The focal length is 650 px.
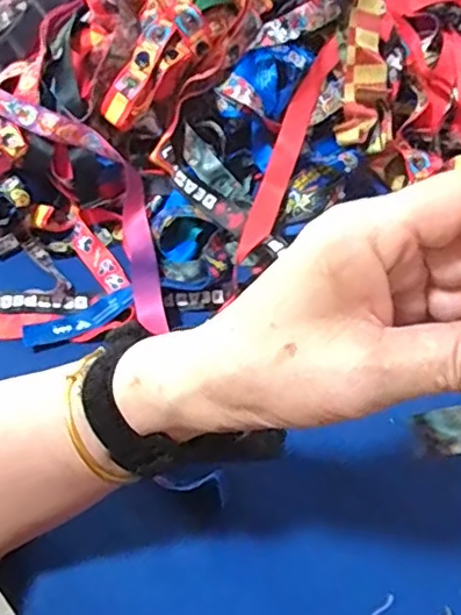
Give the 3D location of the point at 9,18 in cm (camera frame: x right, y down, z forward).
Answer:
(-18.7, -24.5, 54.4)

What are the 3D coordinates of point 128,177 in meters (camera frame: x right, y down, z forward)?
(-0.080, -0.102, 0.506)

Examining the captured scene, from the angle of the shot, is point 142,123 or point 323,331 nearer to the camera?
point 323,331

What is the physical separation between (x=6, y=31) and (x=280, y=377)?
1.507 ft

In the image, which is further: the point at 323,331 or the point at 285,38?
the point at 285,38

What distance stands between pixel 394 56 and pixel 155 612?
0.447 meters

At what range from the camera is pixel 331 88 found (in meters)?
0.521

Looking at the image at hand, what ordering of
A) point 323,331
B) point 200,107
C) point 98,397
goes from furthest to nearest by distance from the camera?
point 200,107 > point 98,397 > point 323,331

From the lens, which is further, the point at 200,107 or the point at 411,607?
the point at 200,107

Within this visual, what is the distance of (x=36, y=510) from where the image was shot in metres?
0.336

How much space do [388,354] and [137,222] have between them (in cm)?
32.3

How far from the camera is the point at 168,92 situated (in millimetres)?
507

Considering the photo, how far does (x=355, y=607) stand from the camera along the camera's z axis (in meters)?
0.406

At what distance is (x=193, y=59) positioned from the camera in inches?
19.45

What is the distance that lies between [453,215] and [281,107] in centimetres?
33.0

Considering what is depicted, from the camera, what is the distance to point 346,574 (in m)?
0.416

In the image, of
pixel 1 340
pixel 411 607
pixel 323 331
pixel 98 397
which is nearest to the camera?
pixel 323 331

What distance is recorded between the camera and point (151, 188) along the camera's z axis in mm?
519

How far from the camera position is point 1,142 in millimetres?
492

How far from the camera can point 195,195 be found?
1.670ft

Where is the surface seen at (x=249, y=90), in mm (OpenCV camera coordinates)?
(14, -167, 503)

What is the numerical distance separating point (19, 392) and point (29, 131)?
23.8cm

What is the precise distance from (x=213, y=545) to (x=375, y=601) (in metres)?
0.105
